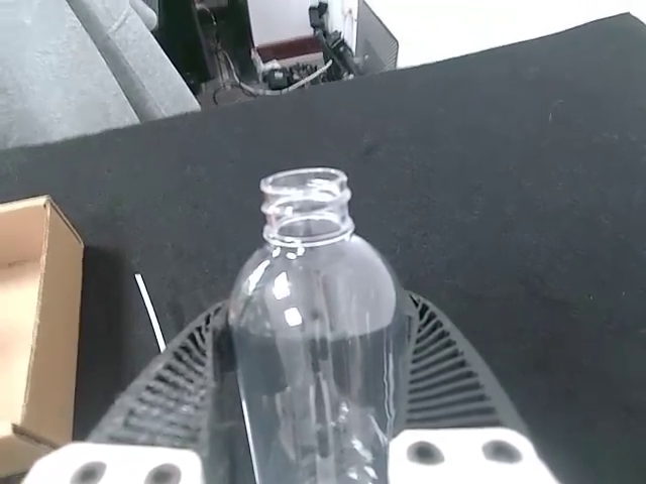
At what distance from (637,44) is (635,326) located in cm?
28.0

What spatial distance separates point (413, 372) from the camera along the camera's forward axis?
9.7 centimetres

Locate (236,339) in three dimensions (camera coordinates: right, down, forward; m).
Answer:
(-0.019, 0.025, 0.111)

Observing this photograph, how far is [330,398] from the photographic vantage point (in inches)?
4.18

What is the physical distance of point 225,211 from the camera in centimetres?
33.0

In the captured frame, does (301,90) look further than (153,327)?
Yes

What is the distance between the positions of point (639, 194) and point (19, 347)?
1.338 feet

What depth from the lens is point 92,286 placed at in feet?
1.001

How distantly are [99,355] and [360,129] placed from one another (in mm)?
244

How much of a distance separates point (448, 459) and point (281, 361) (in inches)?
1.69

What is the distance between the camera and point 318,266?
0.104m

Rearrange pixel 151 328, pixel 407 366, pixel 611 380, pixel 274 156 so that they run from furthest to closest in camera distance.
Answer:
pixel 274 156 → pixel 151 328 → pixel 611 380 → pixel 407 366

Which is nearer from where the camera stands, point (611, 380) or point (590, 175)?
point (611, 380)

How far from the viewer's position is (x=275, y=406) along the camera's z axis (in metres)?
0.109

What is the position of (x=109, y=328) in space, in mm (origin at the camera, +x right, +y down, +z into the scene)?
(-129, 56, 285)

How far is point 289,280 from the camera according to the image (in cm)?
10.5

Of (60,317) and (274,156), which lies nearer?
(60,317)

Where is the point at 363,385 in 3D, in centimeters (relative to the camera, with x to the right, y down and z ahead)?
(1.1, 3.4, 10.6)

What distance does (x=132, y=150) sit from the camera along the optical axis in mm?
381

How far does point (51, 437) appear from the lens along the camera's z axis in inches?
8.87

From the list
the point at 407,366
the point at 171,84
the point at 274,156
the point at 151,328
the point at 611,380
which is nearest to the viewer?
the point at 407,366

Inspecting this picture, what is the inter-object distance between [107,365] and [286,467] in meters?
0.197

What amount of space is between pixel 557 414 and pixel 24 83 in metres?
0.636
